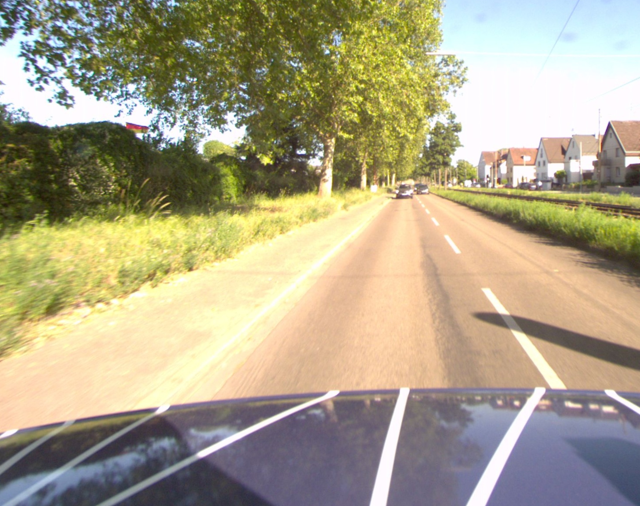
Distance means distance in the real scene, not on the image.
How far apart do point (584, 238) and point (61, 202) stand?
47.0 ft

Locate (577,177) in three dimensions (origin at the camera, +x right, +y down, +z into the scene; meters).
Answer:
(44.65, -12.47, 60.67)

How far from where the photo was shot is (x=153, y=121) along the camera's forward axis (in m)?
23.0

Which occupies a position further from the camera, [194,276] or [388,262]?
[388,262]

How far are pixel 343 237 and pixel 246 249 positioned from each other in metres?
3.40

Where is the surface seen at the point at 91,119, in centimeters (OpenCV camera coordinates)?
(-737, -457, 1476)

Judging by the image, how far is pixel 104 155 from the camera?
48.9 feet

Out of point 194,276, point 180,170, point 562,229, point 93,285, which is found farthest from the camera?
point 180,170

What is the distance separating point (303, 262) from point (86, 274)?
145 inches

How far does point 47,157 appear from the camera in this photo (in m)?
13.0

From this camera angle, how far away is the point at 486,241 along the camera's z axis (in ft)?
33.9

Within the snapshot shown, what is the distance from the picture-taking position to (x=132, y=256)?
684 centimetres

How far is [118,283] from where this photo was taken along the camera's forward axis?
531cm

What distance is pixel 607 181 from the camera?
158 feet

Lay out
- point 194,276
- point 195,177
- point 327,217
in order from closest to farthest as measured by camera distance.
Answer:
point 194,276 → point 327,217 → point 195,177

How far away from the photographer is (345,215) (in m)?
19.7

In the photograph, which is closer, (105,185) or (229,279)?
(229,279)

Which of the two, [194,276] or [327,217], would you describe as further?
[327,217]

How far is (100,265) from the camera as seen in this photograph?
591cm

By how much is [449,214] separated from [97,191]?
1411 centimetres

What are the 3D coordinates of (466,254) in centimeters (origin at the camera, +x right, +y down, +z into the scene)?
(340, 6, 883)

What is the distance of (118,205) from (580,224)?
14.9 metres

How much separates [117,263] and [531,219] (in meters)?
11.2
